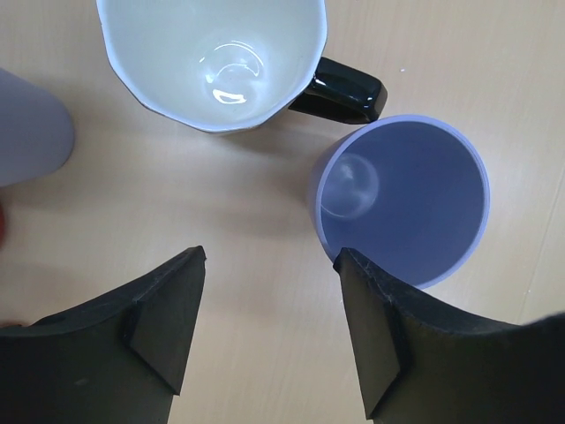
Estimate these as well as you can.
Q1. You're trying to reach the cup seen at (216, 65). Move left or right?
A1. From what I can see, left.

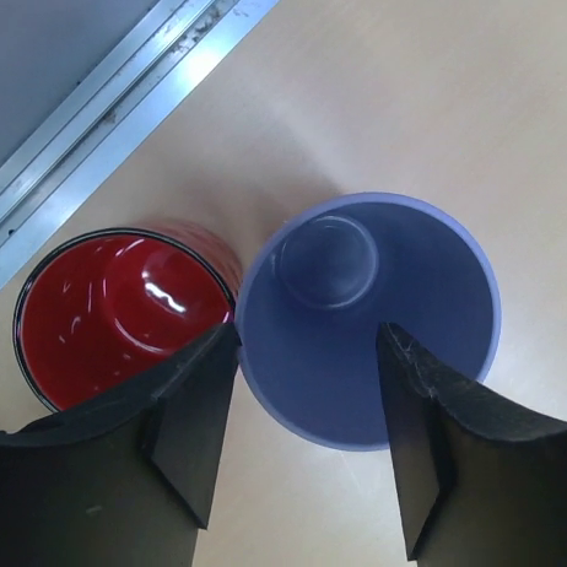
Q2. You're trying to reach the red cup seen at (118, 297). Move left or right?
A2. From what I can see, left.

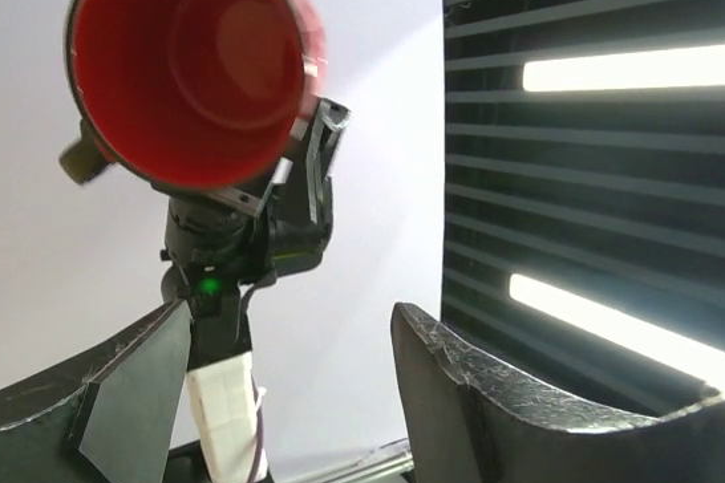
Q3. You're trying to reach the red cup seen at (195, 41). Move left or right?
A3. From what I can see, left.

